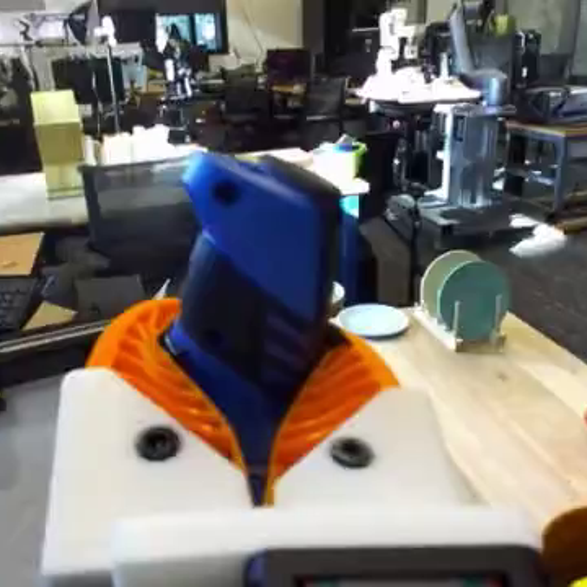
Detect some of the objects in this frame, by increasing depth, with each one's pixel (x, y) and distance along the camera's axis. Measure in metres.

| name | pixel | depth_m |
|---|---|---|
| green plate | [473, 297] | 0.866 |
| green plate | [434, 274] | 0.894 |
| light blue plate | [370, 320] | 0.966 |
| black monitor | [141, 216] | 2.130 |
| yellow object | [59, 132] | 2.365 |
| black monitor | [279, 64] | 5.365 |

